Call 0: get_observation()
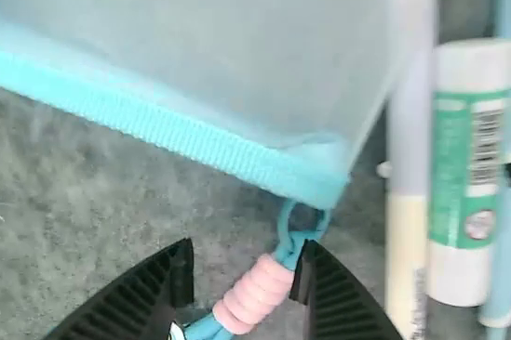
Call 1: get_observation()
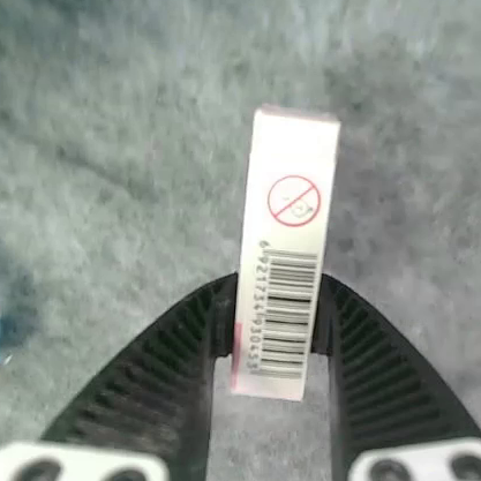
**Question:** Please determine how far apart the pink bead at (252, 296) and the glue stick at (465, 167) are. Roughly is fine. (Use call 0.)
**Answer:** About 3 in, straight-line.

